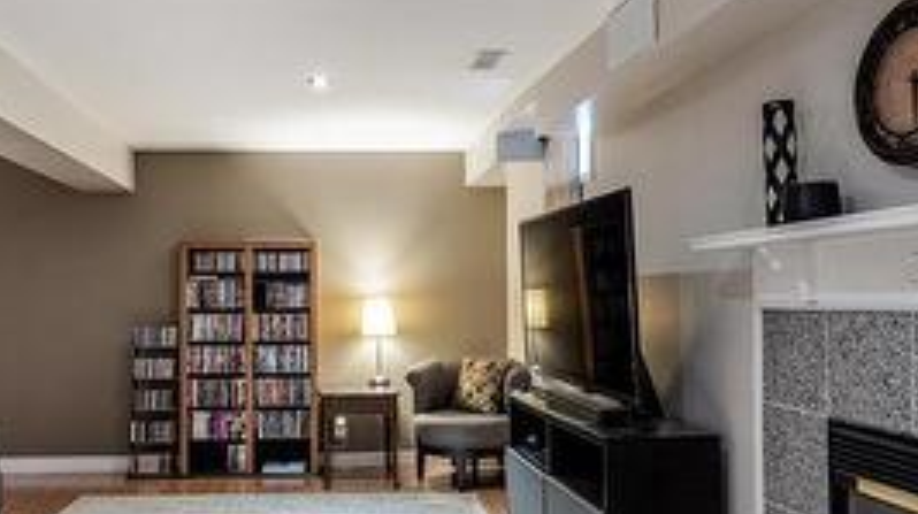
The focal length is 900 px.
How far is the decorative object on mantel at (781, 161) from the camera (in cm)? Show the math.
Endpoints: (779, 98), (779, 224)
Real size ≈ 38.8 cm
Size in pixels = 224 − 98 = 126 px
Depth = focal length × real size / size in pixels = 900 × 38.8 / 126 = 277.1 cm
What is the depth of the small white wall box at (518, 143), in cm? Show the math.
Endpoints: (494, 146), (548, 145)
Real size ≈ 30.0 cm
Size in pixels = √((548 − 494)² + (146 − 145)²) = 54 px
Depth = focal length × real size / size in pixels = 900 × 30.0 / 54 = 500.0 cm
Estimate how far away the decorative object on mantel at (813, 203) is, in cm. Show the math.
Endpoints: (782, 202), (843, 202)
Real size ≈ 16.4 cm
Size in pixels = 843 − 782 = 61 px
Depth = focal length × real size / size in pixels = 900 × 16.4 / 61 = 242.0 cm
